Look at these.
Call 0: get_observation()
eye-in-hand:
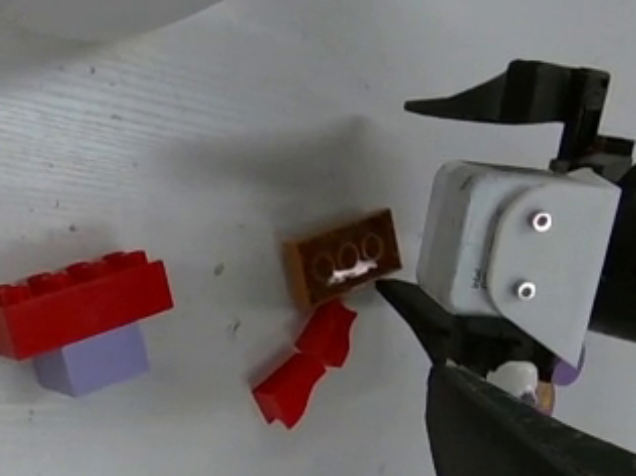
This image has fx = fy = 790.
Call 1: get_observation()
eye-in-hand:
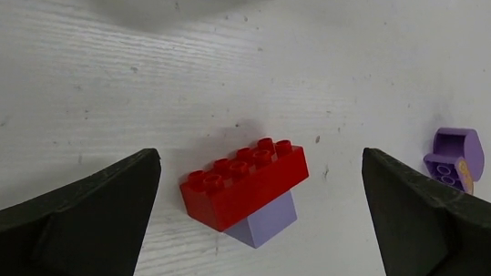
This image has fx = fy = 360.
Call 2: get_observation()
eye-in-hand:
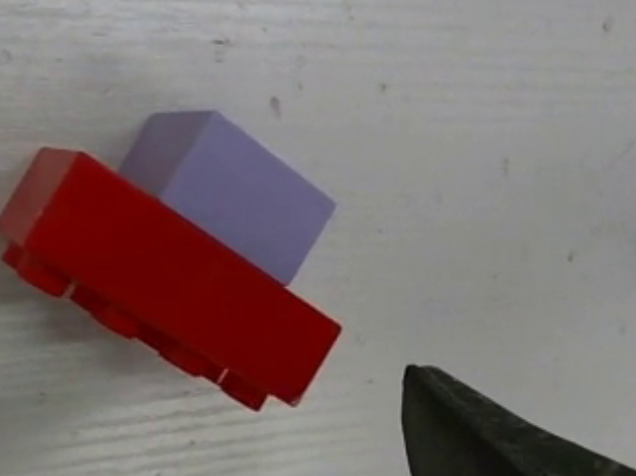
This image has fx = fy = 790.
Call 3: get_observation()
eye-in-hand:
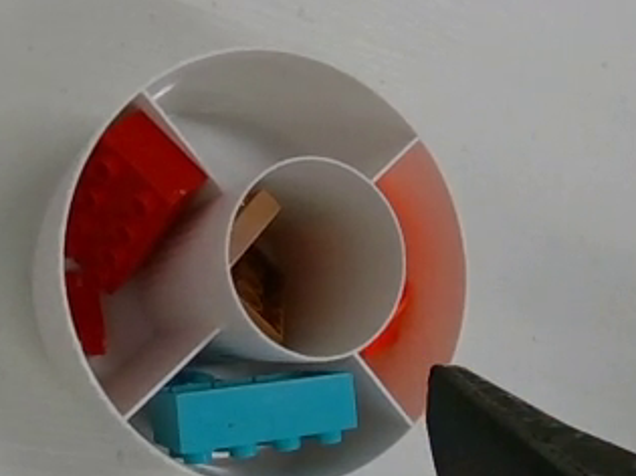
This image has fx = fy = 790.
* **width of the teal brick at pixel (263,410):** 2.6 cm
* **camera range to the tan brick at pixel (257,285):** 29.7 cm
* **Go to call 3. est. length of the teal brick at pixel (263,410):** 7.0 cm
